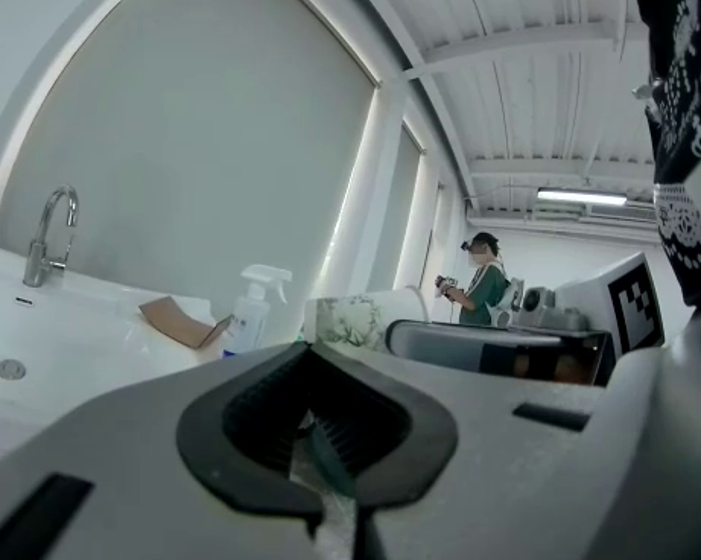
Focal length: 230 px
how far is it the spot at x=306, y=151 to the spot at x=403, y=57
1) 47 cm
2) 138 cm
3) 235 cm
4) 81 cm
2

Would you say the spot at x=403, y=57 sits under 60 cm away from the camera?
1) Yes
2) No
2

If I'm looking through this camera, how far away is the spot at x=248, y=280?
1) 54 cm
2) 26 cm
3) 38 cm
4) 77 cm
3

